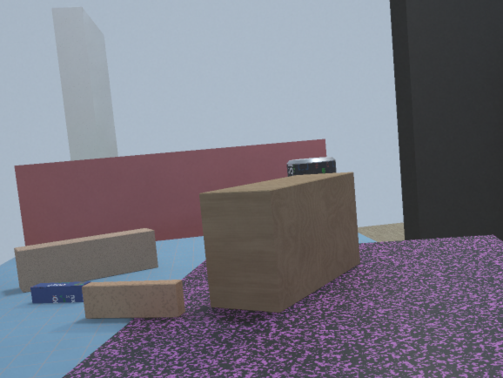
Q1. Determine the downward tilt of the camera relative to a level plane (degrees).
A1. 4

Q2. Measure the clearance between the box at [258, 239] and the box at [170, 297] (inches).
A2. 0.9

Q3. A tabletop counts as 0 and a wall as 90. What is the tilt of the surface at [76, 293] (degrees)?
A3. 90

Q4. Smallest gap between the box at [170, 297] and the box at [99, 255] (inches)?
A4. 6.7

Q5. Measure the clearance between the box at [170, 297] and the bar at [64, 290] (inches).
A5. 2.5

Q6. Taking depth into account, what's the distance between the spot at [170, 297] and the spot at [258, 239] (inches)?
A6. 3.7

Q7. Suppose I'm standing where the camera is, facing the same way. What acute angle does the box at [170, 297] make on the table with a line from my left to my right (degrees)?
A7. 16

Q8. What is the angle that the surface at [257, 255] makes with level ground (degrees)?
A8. 90

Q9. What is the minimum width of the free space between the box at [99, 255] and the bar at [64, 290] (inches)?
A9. 2.1

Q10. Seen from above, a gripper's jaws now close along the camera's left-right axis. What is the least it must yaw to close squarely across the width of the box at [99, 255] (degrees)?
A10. 62

